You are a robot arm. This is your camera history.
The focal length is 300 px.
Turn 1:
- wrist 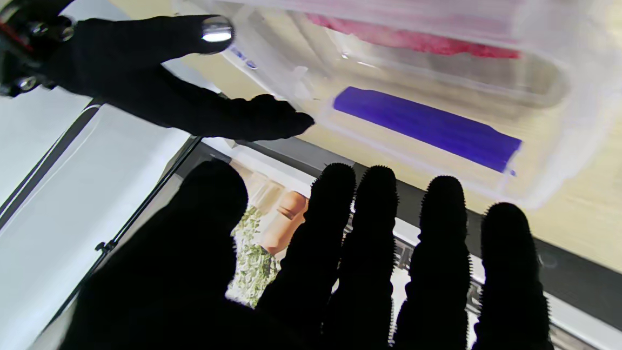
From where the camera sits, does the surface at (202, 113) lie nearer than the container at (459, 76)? no
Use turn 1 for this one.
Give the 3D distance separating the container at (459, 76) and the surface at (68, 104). about 1.195 meters
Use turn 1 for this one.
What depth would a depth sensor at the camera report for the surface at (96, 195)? about 1.131 meters
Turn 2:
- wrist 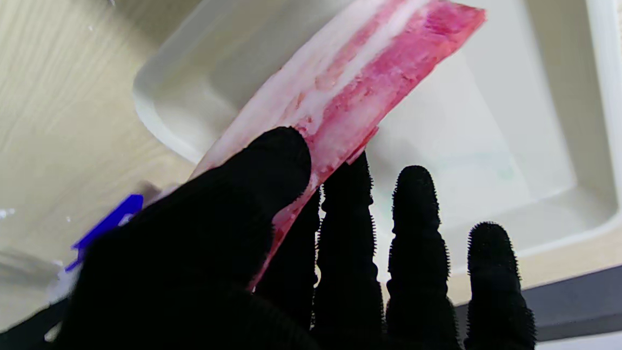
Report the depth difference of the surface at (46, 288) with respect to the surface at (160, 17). about 0.318 meters
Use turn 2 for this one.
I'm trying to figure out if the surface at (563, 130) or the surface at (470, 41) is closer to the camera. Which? the surface at (470, 41)
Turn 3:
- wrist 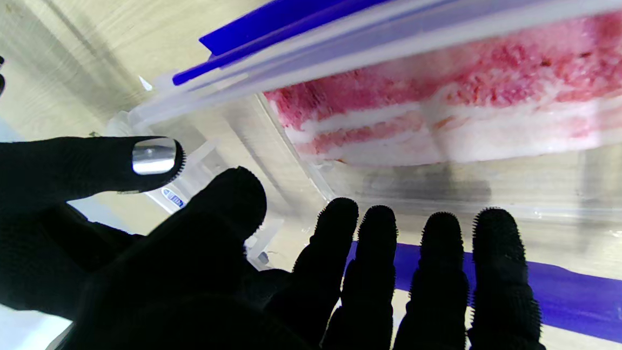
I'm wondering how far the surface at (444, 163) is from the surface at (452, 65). about 0.049 meters
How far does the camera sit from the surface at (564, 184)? about 0.117 meters
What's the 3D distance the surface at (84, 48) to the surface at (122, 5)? about 0.082 meters
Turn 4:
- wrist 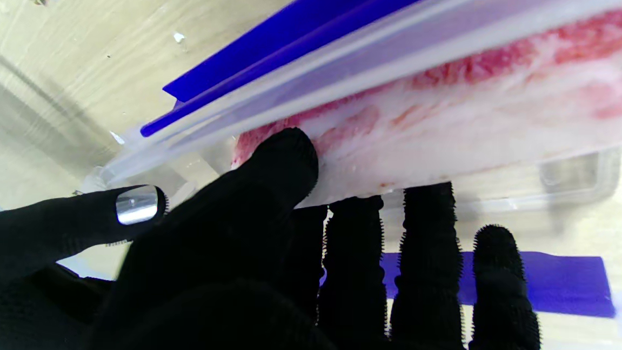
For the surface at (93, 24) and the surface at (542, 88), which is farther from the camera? the surface at (93, 24)
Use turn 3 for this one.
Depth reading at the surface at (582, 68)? about 0.087 meters
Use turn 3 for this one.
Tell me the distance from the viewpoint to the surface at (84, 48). about 0.227 meters
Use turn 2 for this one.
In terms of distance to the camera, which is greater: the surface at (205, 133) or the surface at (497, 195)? the surface at (497, 195)
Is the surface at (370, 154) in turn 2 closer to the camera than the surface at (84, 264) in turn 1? yes
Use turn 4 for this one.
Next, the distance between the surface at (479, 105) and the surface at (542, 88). about 0.015 meters
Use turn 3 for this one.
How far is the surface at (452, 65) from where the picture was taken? about 0.107 meters
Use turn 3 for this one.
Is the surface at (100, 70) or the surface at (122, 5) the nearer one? the surface at (122, 5)
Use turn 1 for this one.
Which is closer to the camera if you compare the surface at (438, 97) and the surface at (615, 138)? the surface at (615, 138)
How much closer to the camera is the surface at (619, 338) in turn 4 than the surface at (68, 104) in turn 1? 0.783 meters
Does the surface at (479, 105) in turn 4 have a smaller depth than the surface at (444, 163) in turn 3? yes
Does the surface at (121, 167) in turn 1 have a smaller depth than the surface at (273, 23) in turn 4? no
